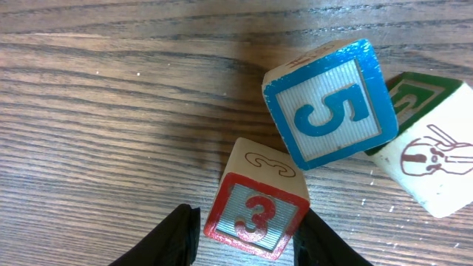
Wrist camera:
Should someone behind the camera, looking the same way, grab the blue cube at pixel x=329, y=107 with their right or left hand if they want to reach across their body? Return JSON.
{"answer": "left"}
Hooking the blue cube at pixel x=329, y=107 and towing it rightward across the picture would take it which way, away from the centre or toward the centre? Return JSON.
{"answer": "away from the centre"}
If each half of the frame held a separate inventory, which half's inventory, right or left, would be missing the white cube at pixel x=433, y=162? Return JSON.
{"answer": "left"}
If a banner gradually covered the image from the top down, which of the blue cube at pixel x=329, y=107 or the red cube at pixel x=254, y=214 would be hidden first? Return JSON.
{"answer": "the blue cube"}
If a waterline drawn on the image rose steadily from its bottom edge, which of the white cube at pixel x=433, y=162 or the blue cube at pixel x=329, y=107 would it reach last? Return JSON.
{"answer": "the blue cube"}
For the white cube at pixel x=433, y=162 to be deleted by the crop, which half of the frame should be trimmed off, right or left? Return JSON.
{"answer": "right"}
